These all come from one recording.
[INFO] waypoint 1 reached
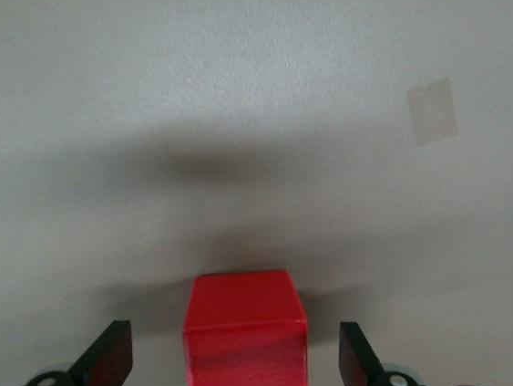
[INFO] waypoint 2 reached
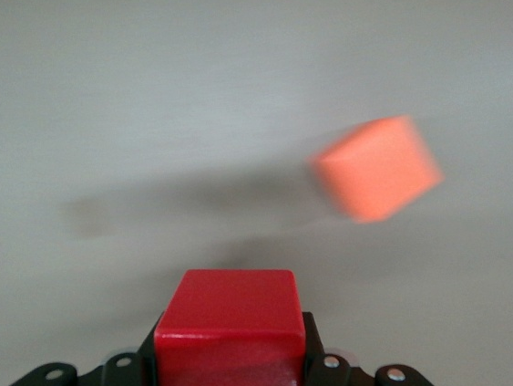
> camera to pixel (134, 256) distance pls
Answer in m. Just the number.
0.259
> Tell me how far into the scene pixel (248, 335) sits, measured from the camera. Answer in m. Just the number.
0.117
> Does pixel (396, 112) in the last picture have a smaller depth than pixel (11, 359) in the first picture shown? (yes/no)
no
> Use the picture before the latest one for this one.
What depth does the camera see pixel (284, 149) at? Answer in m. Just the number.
0.173
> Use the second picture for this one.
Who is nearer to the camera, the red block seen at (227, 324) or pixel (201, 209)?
red block seen at (227, 324)
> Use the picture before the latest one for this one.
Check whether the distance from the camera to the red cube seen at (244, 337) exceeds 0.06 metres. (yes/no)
yes
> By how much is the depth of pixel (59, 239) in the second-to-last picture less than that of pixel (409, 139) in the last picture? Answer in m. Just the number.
0.043
